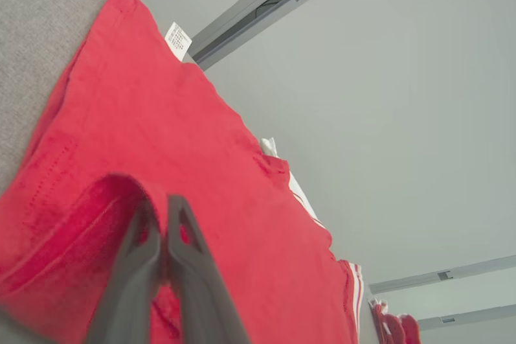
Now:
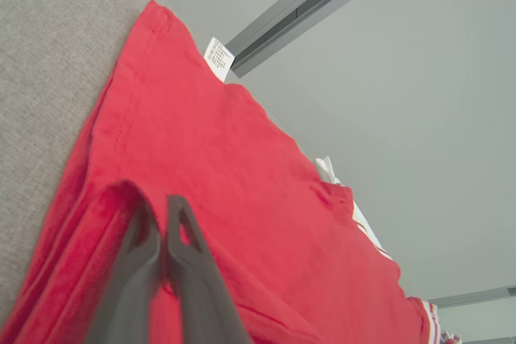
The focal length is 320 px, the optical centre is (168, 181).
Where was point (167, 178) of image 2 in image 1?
[127, 121]
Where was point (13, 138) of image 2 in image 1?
[10, 72]
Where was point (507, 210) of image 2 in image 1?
[435, 200]
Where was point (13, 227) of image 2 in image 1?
[11, 132]
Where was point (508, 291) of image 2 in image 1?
[438, 275]
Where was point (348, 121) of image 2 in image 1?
[299, 115]
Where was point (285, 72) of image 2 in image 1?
[244, 67]
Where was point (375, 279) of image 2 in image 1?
[305, 236]
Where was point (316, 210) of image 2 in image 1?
[255, 173]
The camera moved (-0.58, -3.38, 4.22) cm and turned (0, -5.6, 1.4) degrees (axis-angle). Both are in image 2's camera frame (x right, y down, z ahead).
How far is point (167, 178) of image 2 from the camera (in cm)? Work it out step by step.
Match in image 1: (127, 121)
Lens distortion: small
Without the rotation = (127, 121) rotated by (0, 5.6, -1.4) degrees = (157, 122)
Parallax in y = 122 − 178 = -56 px
Pixels from centre = 122 − 181 = -59 px
Depth = (focal length × move down − pixels from centre × move ahead) / parallax = (320 × (-3.38) − (-59) × 4.22) / (-56) = (-1081.6 − (-248.98)) / (-56) = -832.62 / (-56) = 14.9 cm
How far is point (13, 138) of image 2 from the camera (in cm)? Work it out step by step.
Match in image 1: (10, 72)
Lens distortion: small
Without the rotation = (10, 72) rotated by (0, 5.6, -1.4) degrees = (45, 80)
Parallax in y = 80 − 138 = -58 px
Pixels from centre = 80 − 181 = -101 px
Depth = (focal length × move down − pixels from centre × move ahead) / parallax = (320 × (-3.38) − (-101) × 4.22) / (-58) = (-1081.6 − (-426.22)) / (-58) = -655.38 / (-58) = 11.3 cm
